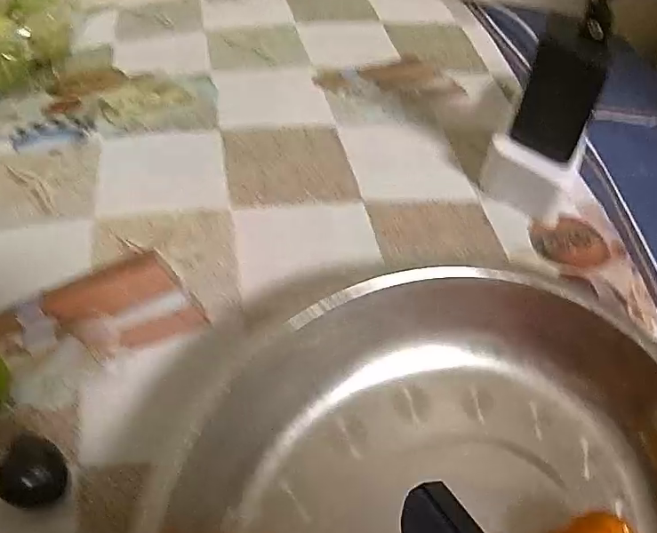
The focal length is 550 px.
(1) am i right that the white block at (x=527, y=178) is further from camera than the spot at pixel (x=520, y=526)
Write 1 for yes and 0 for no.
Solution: 1
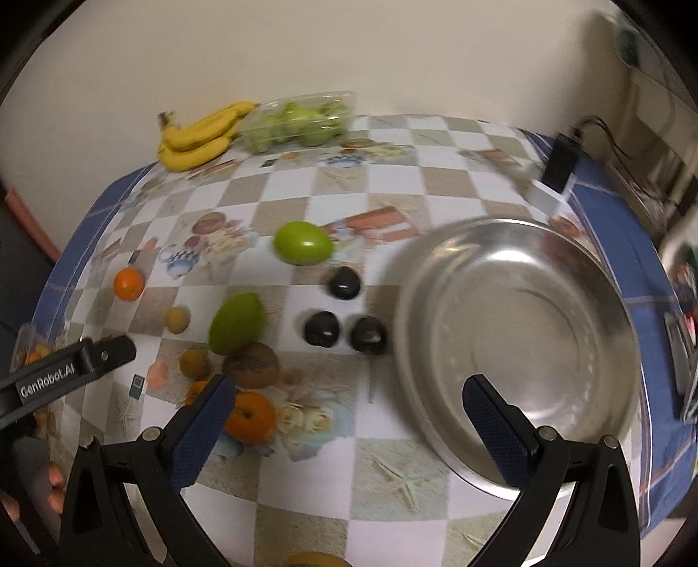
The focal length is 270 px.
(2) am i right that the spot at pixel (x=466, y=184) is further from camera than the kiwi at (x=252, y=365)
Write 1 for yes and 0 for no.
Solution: 1
